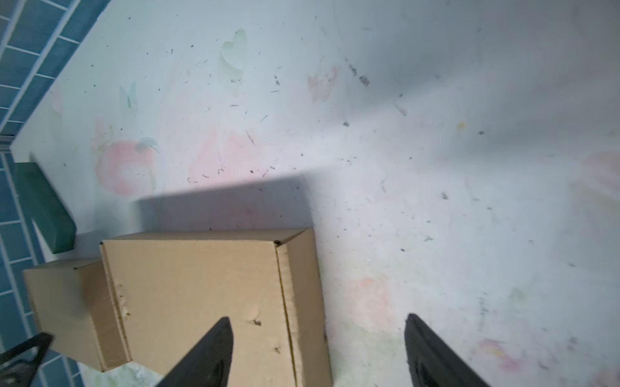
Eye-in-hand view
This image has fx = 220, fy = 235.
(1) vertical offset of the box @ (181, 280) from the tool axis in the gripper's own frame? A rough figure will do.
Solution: Move 8 cm down.
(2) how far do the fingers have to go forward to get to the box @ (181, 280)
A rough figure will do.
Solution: Roughly 10 cm ahead of the tips.
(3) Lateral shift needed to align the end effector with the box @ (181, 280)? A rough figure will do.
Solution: Close to 13 cm to the left.
